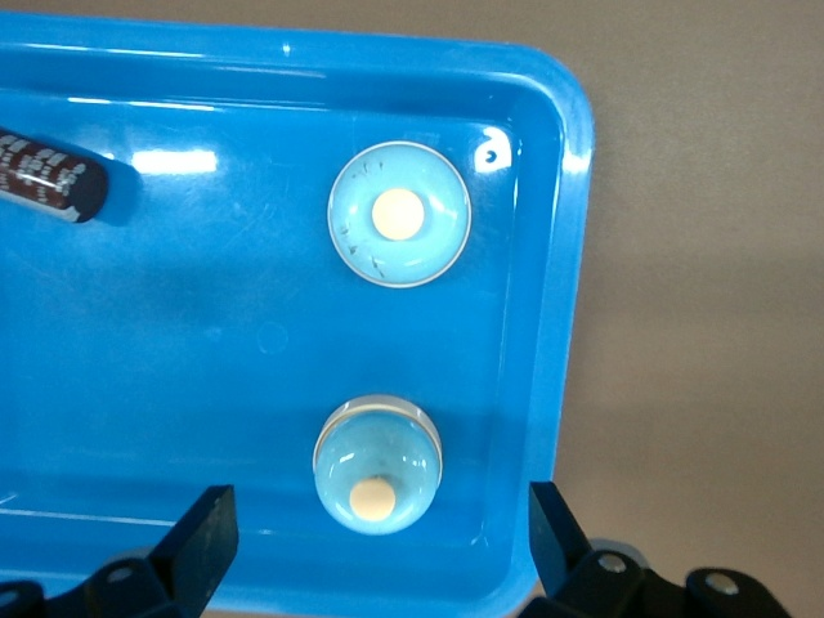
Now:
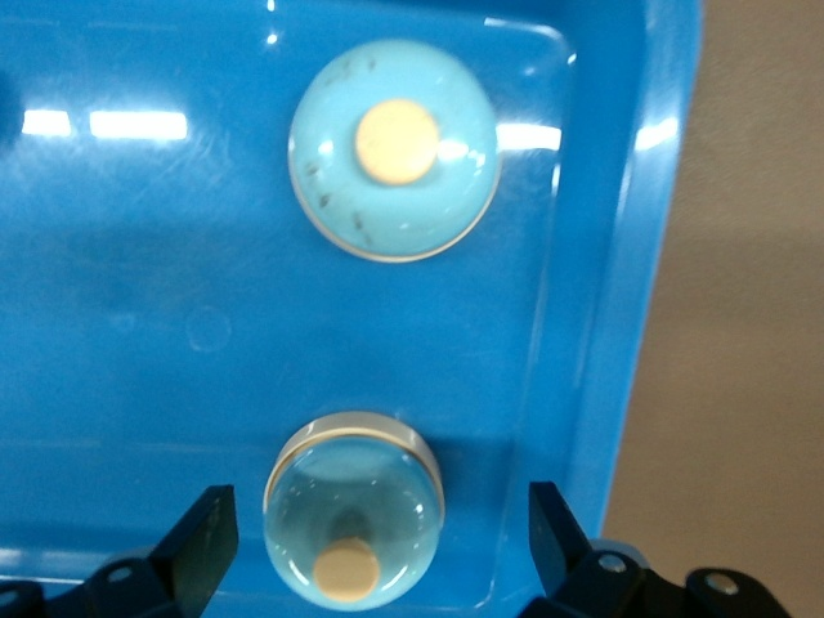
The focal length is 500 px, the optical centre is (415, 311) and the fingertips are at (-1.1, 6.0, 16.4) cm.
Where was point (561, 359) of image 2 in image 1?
[520, 352]
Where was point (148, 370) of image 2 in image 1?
[230, 367]
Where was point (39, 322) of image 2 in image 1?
[156, 335]
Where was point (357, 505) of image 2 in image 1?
[379, 456]
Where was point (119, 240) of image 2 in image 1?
[211, 277]
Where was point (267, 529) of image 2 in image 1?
[316, 476]
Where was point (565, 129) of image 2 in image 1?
[516, 191]
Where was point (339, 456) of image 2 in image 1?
[366, 424]
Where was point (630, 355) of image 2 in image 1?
[563, 347]
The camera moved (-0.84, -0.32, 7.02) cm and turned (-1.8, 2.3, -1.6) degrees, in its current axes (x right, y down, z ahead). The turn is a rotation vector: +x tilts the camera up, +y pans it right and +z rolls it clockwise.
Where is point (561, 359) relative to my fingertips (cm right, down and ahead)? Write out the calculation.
In image 1: (520, 352)
Lens distortion: small
Without the rotation = (520, 352) rotated by (1.8, -2.3, 1.6) degrees = (498, 339)
Disparity in x = 498 − 561 = -63 px
Pixels from centre = 498 − 415 = 83 px
Depth = (focal length × move right − pixels from centre × move ahead) / disparity = (500 × (-0.84) − 83 × 7.02) / (-63) = (-420 − 582.66) / (-63) = -1002.66 / (-63) = 15.9 cm
Right of the camera = (x − centre x) × depth / focal length = (561 − 415) × 15.9 / 500 = 4.6 cm
Down from the camera = (y − centre y) × depth / focal length = (359 − 311) × 15.9 / 500 = 1.5 cm
Offset = (right, down, depth) − fingertips = (4.6, 1.5, 15.9) − (-1.1, 6.0, 16.4) = (5.7, -4.5, -0.5) cm
If I closed now, would that point be between the fingertips? no
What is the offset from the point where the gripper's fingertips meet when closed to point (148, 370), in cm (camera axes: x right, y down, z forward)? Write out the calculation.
In image 1: (230, 367)
Lens distortion: small
Without the rotation = (230, 367) rotated by (1.8, -2.3, 1.6) degrees = (206, 346)
Disparity in x = 206 − 148 = 58 px
Pixels from centre = 206 − 415 = -209 px
Depth = (focal length × move right − pixels from centre × move ahead) / disparity = (500 × (-0.84) − (-209) × 7.02) / 58 = (-420 − (-1467.18)) / 58 = 1047.18 / 58 = 18.1 cm
Right of the camera = (x − centre x) × depth / focal length = (148 − 415) × 18.1 / 500 = -9.7 cm
Down from the camera = (y − centre y) × depth / focal length = (370 − 311) × 18.1 / 500 = 2.1 cm
Offset = (right, down, depth) − fingertips = (-9.7, 2.1, 18.1) − (-1.1, 6.0, 16.4) = (-8.6, -3.9, 1.7) cm
If I closed now, would that point be between the fingertips? no
